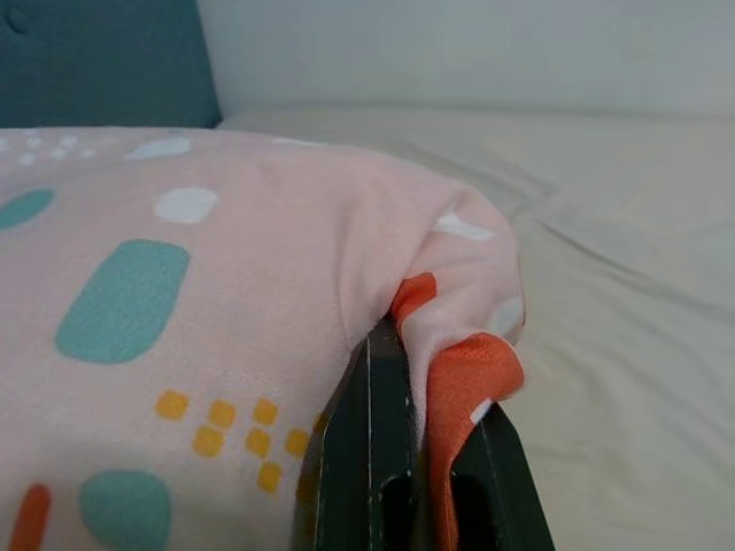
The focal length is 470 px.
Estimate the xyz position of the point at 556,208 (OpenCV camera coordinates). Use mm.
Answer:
(242, -81, 599)

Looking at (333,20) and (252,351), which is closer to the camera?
(252,351)

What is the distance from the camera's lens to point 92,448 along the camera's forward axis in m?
0.067

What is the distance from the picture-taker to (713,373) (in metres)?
0.398

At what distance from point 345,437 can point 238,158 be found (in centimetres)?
8.1

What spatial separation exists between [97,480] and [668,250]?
58.5 centimetres

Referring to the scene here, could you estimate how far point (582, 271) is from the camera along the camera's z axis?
50.4 centimetres

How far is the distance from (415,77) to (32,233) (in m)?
0.858

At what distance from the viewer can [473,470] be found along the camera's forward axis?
0.065 meters

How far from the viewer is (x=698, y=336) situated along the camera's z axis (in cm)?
42.6

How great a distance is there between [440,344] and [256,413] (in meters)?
0.033

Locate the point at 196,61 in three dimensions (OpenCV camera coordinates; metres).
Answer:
(-0.304, -0.370, 0.815)

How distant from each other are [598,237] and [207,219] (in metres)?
0.536

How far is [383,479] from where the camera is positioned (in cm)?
6.2

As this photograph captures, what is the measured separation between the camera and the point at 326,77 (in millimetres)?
871

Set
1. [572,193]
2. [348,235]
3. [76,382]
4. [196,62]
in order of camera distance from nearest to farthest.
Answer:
1. [76,382]
2. [348,235]
3. [572,193]
4. [196,62]

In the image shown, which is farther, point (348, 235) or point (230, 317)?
point (348, 235)

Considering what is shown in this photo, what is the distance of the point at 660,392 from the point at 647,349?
0.045 m

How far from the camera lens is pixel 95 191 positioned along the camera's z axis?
0.354 ft

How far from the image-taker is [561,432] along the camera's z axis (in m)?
0.353

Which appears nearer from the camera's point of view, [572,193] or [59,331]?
[59,331]

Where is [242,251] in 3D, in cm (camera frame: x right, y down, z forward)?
(-2.6, -0.4, 9.6)

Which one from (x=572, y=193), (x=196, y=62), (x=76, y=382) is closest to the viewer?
(x=76, y=382)
